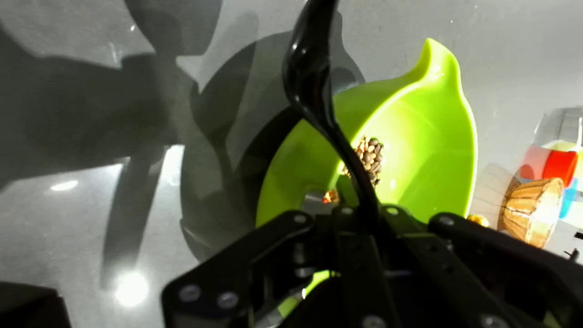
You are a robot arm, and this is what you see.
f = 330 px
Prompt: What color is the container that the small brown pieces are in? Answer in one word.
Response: Green

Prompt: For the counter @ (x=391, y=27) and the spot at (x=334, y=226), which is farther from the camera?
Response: The counter @ (x=391, y=27).

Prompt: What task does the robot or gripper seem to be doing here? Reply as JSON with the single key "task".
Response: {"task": "using a black long-handled utensil to scoop or stir small brown pieces"}

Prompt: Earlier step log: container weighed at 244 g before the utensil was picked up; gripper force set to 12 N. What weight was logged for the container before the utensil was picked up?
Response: 244 g

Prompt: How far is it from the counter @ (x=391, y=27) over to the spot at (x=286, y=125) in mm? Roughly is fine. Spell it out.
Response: One hundred thirty-seven millimetres.

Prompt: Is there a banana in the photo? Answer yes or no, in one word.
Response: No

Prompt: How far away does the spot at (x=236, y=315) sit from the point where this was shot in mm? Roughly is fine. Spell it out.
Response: Eighty-six millimetres.

